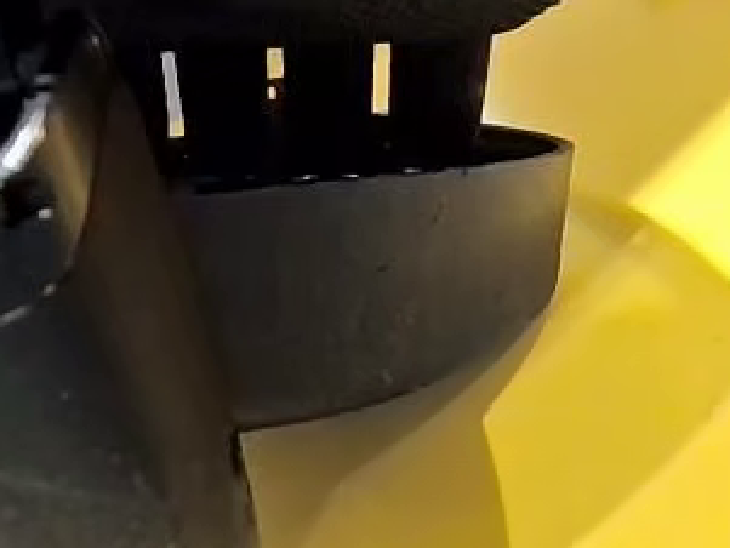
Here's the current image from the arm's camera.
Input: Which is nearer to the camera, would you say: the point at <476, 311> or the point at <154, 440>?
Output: point at <154, 440>
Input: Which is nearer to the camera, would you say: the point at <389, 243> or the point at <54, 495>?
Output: point at <54, 495>
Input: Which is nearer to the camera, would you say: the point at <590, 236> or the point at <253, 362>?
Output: point at <253, 362>
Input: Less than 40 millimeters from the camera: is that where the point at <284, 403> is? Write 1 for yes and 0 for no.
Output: 0
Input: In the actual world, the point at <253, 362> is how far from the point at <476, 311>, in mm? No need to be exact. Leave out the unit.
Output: 34
